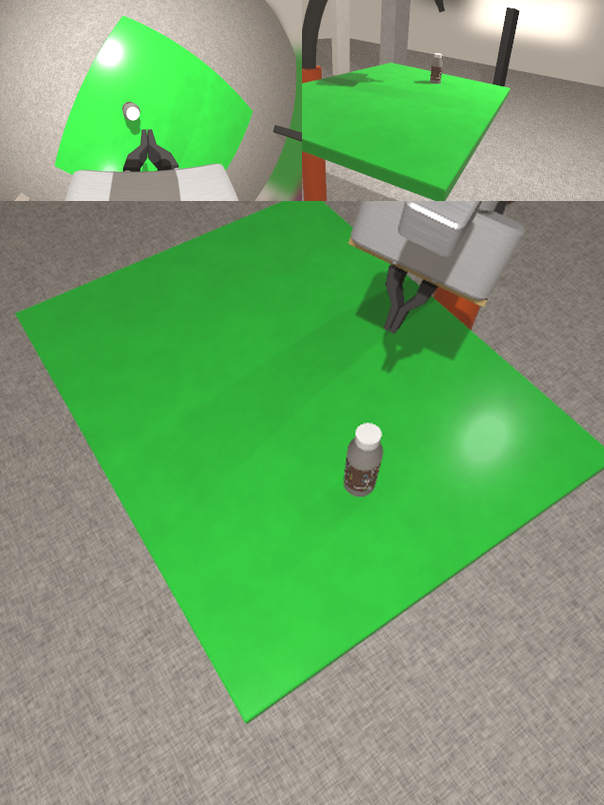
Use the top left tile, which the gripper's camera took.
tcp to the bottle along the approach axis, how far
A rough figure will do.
Roughly 6 inches.

